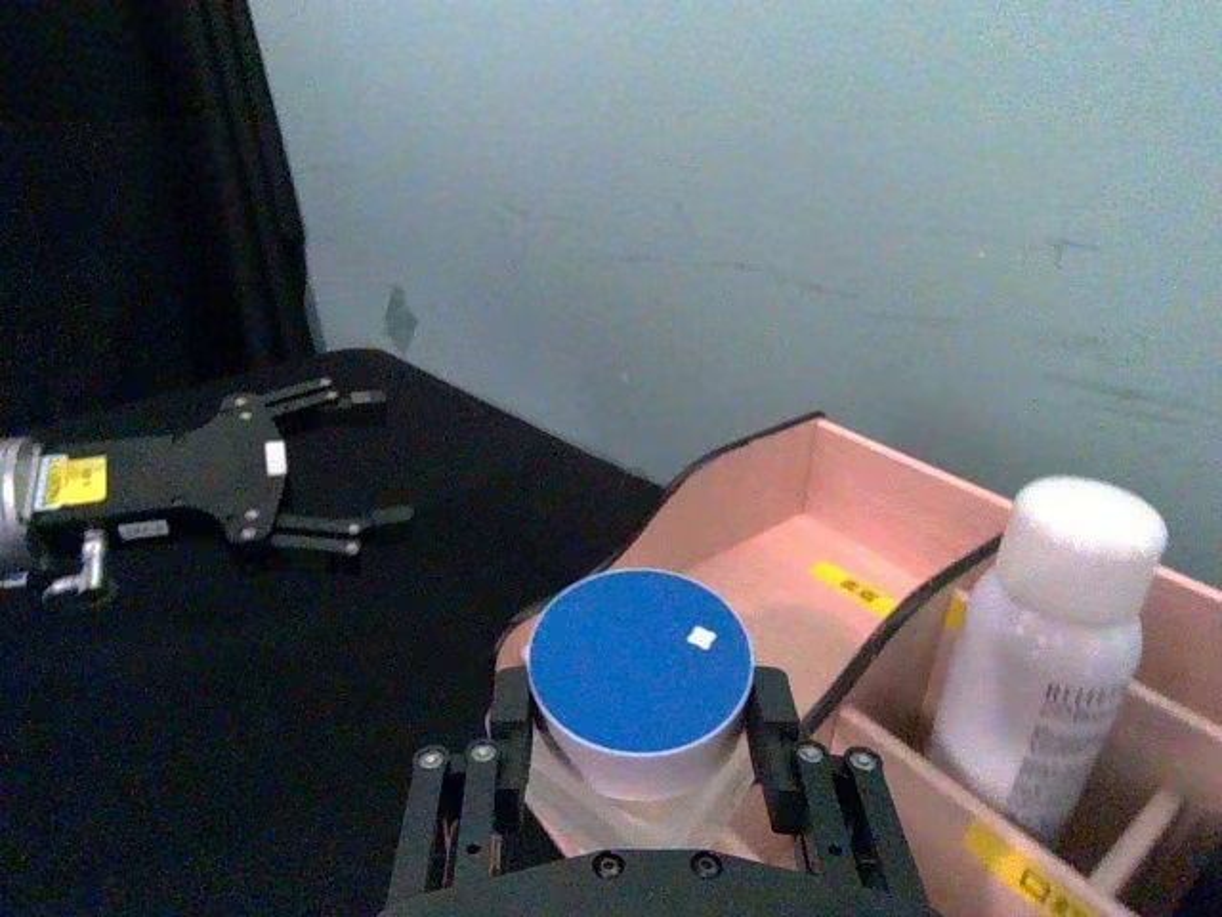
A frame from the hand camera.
To grasp the blue lid at 636,671, the gripper must open about 1.8 inches.
The 3D distance between the white capped bottle at 1047,652 and the blue lid at 636,671 comes to 4.7 inches.
The distance between the lens and the blue lid at 636,671 is 5.9 inches.
From the viewpoint of this photo, the white capped bottle at 1047,652 is 7.7 inches away.
